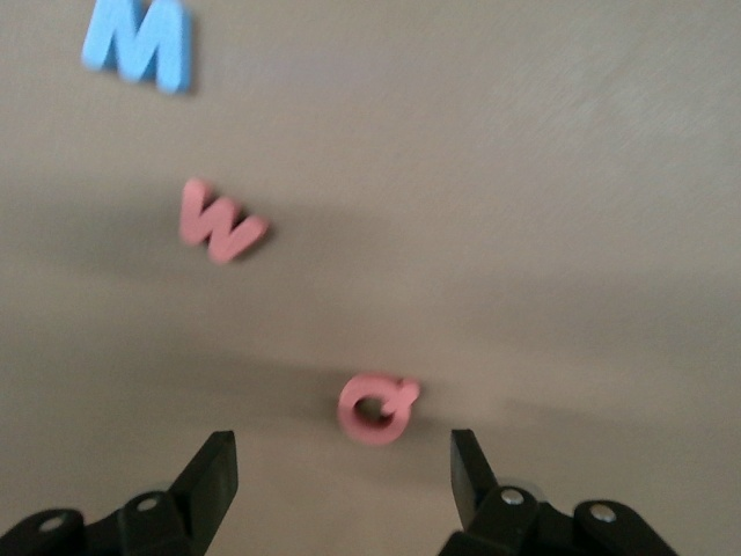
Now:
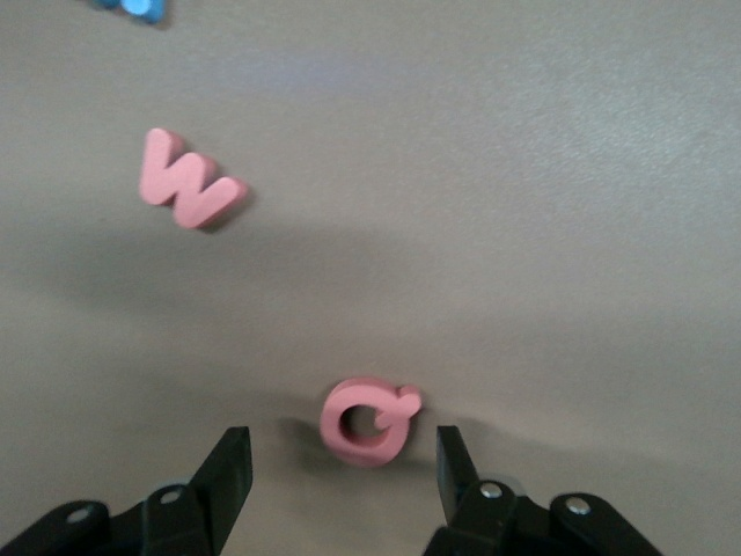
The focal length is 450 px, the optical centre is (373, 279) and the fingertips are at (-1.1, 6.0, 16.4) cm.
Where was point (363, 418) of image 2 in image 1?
[372, 405]
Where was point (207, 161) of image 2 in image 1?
[235, 203]
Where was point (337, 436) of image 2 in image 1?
[351, 422]
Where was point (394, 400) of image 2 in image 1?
[397, 390]
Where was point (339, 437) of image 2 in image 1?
[353, 422]
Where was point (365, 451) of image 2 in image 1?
[374, 432]
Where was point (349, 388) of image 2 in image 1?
[358, 382]
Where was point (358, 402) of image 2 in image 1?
[367, 393]
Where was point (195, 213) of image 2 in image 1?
[226, 250]
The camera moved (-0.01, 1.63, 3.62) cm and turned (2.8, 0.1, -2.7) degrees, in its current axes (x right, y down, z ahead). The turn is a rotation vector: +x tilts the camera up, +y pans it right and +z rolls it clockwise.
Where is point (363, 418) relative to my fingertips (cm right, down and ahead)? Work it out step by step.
In image 1: (372, 405)
Lens distortion: small
Without the rotation = (372, 405) rotated by (-2.8, -0.1, 2.7) degrees = (365, 429)
Disparity in y = 429 − 418 = 11 px
Pixels from centre = 429 − 279 = 150 px
Depth = (focal length × move down − pixels from centre × move ahead) / disparity = (450 × 1.63 − 150 × 3.62) / 11 = (733.5 − 543) / 11 = 190.5 / 11 = 17.3 cm
Right of the camera = (x − centre x) × depth / focal length = (363 − 373) × 17.3 / 450 = -0.4 cm
Down from the camera = (y − centre y) × depth / focal length = (418 − 279) × 17.3 / 450 = 5.3 cm
Offset = (right, down, depth) − fingertips = (-0.4, 5.3, 17.3) − (-1.1, 6.0, 16.4) = (0.7, -0.7, 0.9) cm
Would closing now pinch that exact spot? maybe
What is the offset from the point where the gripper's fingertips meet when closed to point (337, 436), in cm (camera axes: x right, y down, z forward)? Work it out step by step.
In image 1: (351, 422)
Lens distortion: small
Without the rotation = (351, 422) rotated by (-2.8, -0.1, 2.7) degrees = (342, 445)
Disparity in y = 445 − 436 = 9 px, too small to triangulate
Depth by eye ≈ 16.1 cm
Right of the camera = (x − centre x) × depth / focal length = (337 − 373) × 16.1 / 450 = -1.3 cm
Down from the camera = (y − centre y) × depth / focal length = (436 − 279) × 16.1 / 450 = 5.6 cm
Offset = (right, down, depth) − fingertips = (-1.3, 5.6, 16.1) − (-1.1, 6.0, 16.4) = (-0.2, -0.4, -0.3) cm
Would closing now pinch that exact spot? yes
